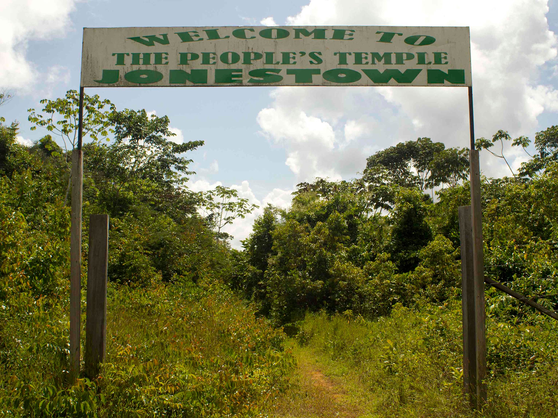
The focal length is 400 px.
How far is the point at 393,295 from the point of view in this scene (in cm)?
1001

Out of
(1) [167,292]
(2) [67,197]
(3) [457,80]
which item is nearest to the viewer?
(3) [457,80]

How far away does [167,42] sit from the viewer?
4168 mm

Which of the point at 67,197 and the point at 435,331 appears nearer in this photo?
the point at 435,331

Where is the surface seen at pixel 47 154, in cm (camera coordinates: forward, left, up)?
(2514, 1449, 338)

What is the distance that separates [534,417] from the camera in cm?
324

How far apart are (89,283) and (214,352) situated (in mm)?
2144

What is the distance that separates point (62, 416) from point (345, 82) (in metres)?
3.95

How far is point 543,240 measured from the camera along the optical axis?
898 cm

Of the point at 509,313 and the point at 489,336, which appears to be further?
the point at 509,313

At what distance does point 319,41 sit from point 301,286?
794 cm

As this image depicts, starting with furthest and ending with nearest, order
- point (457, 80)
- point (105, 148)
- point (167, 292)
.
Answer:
1. point (105, 148)
2. point (167, 292)
3. point (457, 80)

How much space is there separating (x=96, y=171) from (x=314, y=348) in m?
14.5

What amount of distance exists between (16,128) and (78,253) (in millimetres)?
25578

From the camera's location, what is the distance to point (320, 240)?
39.0 feet

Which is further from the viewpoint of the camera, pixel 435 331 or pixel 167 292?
pixel 167 292

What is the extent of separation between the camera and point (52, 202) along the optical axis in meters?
11.4

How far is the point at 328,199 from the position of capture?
53.8 feet

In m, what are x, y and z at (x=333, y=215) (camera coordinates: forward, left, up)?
(12.66, -1.70, -0.19)

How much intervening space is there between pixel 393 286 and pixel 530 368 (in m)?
6.14

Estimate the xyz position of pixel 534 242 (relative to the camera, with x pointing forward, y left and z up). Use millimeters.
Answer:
(7902, -5026, -656)

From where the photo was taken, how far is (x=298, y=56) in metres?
4.15

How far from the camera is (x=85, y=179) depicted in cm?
1483
